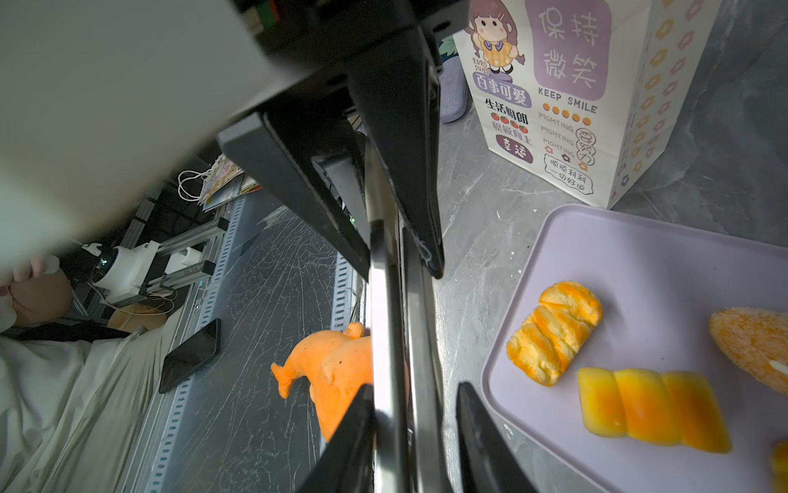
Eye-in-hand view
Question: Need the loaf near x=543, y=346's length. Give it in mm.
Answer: 106 millimeters.

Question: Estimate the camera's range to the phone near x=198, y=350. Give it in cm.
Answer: 57.9 centimeters.

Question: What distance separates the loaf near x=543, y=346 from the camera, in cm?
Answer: 28.7 centimeters.

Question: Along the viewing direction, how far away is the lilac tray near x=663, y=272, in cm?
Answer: 30.7 centimeters.

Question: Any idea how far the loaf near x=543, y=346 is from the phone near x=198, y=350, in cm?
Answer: 66.5 centimeters.

